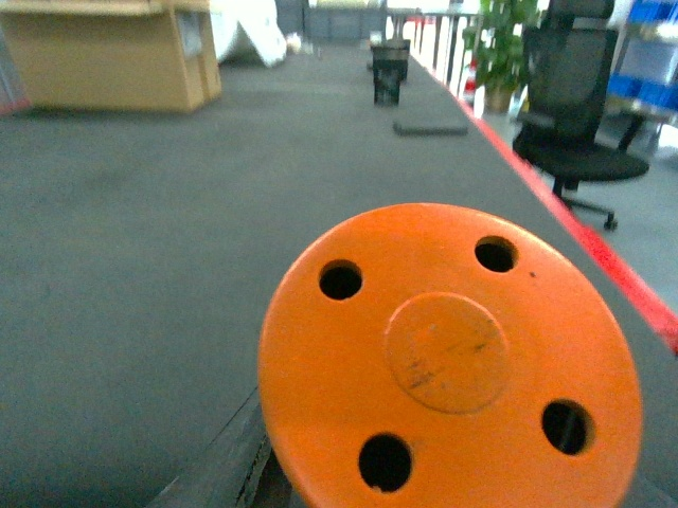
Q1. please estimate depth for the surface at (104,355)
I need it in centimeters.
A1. 38.7 cm

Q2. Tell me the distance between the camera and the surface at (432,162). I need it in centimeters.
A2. 83.5 cm

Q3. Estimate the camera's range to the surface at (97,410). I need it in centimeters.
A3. 34.0 cm

